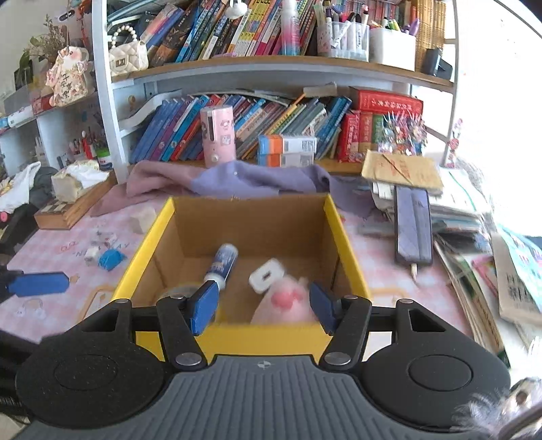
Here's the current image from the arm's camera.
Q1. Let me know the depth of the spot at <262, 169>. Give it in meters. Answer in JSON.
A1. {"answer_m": 0.572}

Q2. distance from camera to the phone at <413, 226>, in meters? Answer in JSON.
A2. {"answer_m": 0.397}

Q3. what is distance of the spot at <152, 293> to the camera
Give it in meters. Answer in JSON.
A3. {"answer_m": 0.285}

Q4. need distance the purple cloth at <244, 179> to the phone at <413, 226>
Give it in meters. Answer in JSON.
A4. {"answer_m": 0.372}

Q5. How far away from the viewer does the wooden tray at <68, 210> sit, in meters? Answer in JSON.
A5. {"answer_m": 0.492}

